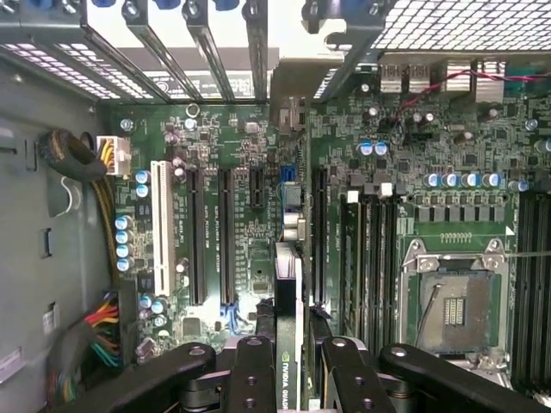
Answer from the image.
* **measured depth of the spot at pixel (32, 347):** 15.5 centimetres.
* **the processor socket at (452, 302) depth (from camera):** 23.3 centimetres.
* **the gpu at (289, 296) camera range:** 13.4 centimetres.
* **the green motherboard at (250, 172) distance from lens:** 21.7 centimetres.
